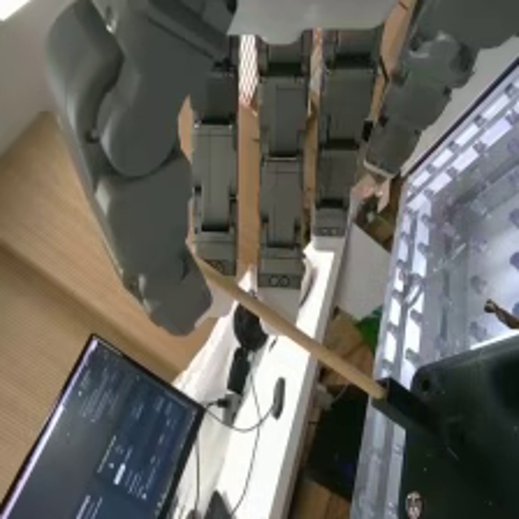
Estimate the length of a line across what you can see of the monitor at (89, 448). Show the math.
Real size ≈ 32.1 cm
Endpoints: (44, 424), (173, 492)
Size in the image = √((173 - 44)² + (492 - 424)²) = 146 px
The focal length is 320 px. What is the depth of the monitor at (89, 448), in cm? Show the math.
Depth = focal length · real size / size in the image = 320 · 32.1 / 146 = 70.4 cm
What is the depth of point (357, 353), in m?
1.805
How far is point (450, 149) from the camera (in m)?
0.280
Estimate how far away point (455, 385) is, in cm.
16.8
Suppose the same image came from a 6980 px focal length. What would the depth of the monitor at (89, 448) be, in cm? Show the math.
Depth = focal length · real size / size in the image = 6980 · 32.1 / 146 = 1534.6 cm
